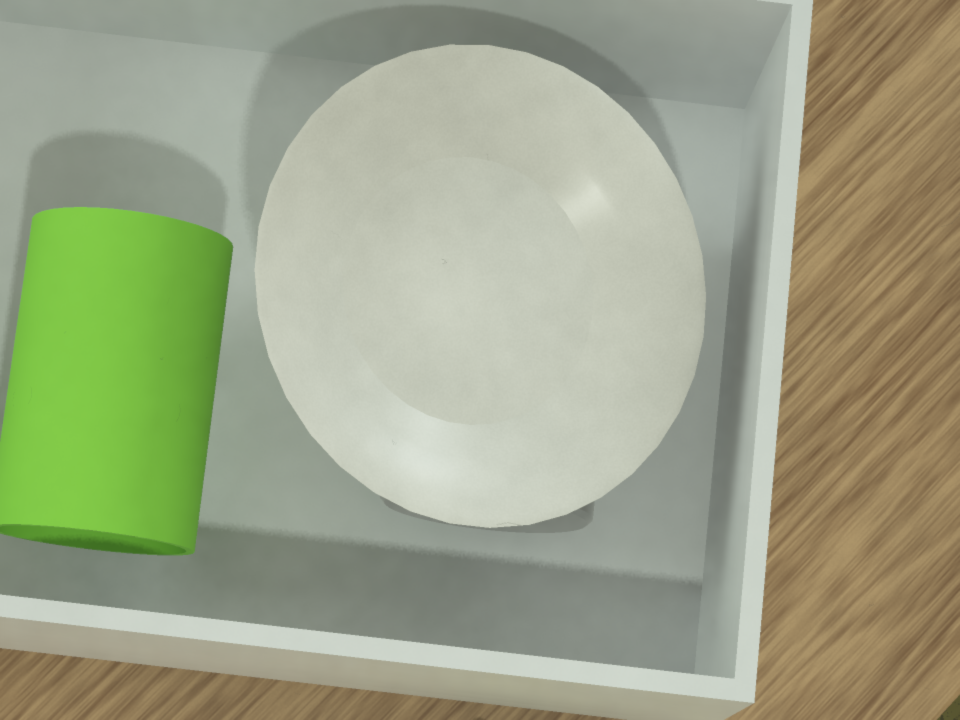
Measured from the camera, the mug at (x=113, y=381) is 83.8 cm away.
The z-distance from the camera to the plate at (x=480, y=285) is 85.9 cm.
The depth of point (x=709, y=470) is 95.1 cm.
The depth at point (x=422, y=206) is 85.4 cm.
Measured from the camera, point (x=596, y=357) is 87.1 cm away.
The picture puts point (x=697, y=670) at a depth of 92.4 cm.
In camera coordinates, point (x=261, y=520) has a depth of 94.0 cm.
